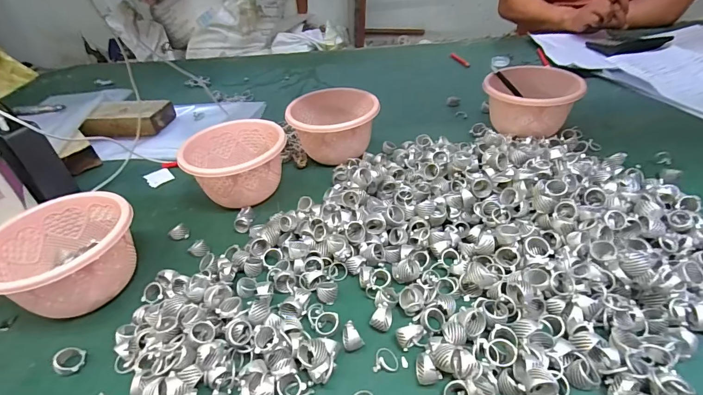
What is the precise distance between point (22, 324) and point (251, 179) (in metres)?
0.30

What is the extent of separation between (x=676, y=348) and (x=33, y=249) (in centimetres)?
67.1

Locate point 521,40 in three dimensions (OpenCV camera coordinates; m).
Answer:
(0.480, -0.444, 1.046)

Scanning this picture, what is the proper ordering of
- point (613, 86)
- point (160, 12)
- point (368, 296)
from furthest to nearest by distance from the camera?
point (160, 12) > point (613, 86) > point (368, 296)

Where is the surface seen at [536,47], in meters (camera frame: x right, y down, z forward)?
(0.486, -0.396, 0.977)

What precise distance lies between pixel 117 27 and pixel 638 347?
86.02 inches

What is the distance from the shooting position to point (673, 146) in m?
0.58

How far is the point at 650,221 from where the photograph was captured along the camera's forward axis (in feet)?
1.30

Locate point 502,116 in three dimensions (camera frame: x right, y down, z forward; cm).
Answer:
(25.0, -13.4, 61.5)

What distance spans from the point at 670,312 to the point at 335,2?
205.0 centimetres

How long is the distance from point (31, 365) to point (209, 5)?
204.9 cm

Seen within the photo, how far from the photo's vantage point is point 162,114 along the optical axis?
79.9 cm

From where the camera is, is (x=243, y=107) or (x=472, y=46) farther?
(x=472, y=46)

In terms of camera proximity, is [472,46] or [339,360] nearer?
[339,360]

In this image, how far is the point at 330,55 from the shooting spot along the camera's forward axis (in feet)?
3.66

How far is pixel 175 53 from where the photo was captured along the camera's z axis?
1.98 metres

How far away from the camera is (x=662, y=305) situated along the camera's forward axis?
34.3 cm

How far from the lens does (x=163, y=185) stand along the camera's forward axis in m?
0.63

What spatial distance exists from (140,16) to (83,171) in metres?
1.53

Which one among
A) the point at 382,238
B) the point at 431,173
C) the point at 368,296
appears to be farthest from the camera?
the point at 431,173

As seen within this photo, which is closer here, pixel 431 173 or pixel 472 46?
pixel 431 173

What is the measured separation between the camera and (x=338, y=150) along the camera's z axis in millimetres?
624

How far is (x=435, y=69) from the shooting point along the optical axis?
3.084 ft
